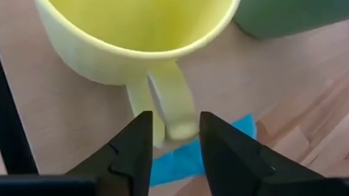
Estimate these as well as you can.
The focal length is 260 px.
**Question:** How far are you from the yellow mug at column 130, row 5? Measure from the fingertips. Write numbers in words.
**Answer:** Ninety millimetres.

